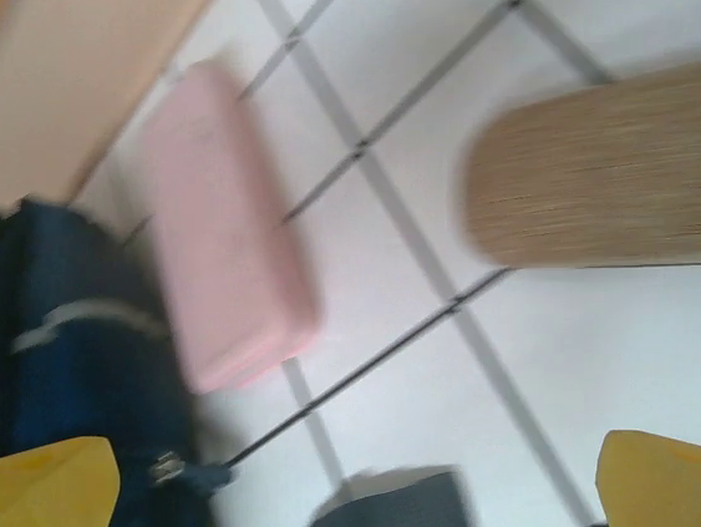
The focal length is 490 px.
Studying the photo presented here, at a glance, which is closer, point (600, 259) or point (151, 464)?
point (600, 259)

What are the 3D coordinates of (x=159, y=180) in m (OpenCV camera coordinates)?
(-0.129, -0.056, 0.333)

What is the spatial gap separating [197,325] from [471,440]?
0.17 m

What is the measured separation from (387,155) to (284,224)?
0.07 meters

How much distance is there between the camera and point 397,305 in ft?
0.78

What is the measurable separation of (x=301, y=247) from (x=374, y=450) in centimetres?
11.6

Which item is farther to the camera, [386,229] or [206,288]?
[206,288]

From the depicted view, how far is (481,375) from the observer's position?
20.9 cm

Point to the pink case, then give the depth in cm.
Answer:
(227, 249), 28.2 cm

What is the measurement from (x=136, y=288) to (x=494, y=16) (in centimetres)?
26.1

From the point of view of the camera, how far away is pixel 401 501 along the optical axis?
0.719 feet

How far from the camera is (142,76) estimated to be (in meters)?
0.41

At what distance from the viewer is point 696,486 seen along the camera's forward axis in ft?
0.22

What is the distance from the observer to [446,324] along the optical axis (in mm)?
222

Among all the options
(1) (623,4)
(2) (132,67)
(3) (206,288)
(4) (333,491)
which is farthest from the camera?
(2) (132,67)

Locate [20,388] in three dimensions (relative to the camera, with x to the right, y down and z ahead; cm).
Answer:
(-17.3, 6.5, 25.0)

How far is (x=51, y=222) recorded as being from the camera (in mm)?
304

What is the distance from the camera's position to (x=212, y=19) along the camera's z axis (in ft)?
1.21
